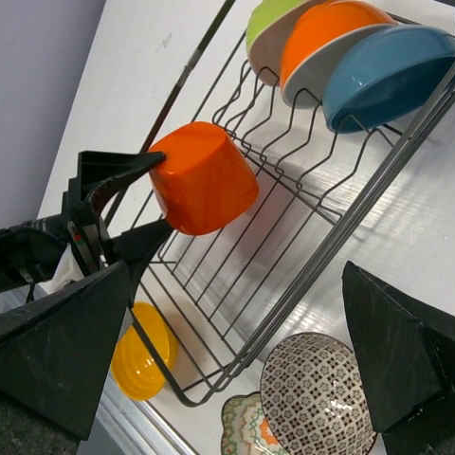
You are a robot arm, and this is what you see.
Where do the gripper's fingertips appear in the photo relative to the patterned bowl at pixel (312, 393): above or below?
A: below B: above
B
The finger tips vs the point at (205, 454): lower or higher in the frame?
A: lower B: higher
B
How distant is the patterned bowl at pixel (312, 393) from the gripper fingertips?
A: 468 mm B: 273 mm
B
